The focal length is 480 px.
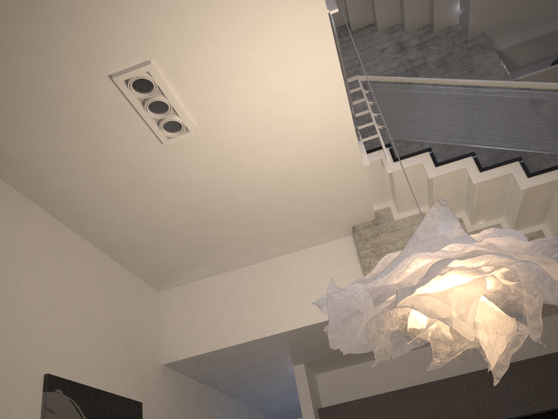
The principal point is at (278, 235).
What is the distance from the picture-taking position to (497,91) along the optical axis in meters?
4.02

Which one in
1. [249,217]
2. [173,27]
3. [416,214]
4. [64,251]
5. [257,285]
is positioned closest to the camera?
[173,27]

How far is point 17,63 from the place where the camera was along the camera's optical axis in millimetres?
2686

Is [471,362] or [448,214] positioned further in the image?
[471,362]

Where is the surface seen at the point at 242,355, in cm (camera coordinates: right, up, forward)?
(-39, -128, 515)

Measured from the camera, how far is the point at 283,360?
556 cm

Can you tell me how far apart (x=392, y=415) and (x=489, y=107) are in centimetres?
351

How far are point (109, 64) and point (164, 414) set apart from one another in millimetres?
3336

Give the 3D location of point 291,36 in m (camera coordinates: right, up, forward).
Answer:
(0.07, 1.17, 2.84)

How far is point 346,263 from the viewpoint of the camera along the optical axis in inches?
192

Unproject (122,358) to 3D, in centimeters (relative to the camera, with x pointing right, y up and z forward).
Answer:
(-139, -108, 427)

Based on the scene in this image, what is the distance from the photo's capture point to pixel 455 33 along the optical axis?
562cm

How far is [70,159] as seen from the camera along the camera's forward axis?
338 cm

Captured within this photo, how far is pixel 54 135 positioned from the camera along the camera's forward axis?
3.18 meters

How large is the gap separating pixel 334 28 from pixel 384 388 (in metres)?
4.45

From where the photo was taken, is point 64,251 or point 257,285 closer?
point 64,251

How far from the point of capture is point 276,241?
4.85 meters

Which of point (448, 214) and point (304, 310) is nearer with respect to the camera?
point (448, 214)

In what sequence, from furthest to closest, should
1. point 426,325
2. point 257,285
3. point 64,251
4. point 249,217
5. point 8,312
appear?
point 257,285
point 249,217
point 64,251
point 8,312
point 426,325

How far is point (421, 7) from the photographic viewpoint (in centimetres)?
560

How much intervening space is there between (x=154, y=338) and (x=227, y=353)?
0.76 metres

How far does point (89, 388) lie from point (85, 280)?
906 millimetres

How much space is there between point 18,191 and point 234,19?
6.88 feet
